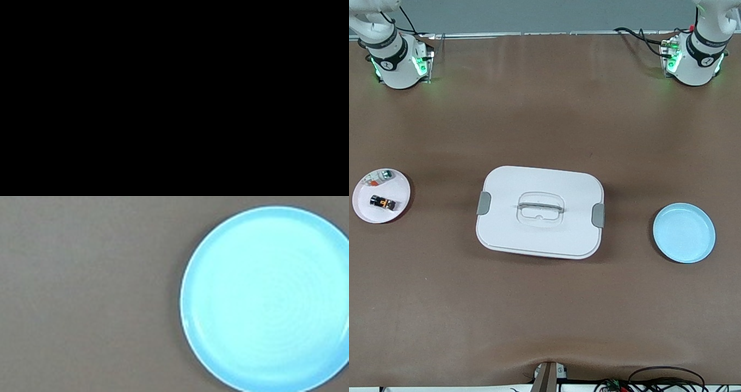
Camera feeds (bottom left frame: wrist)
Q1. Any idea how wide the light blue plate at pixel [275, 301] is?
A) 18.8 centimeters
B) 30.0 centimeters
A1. A

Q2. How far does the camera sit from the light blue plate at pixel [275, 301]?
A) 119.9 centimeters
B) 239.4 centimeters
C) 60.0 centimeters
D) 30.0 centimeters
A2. C

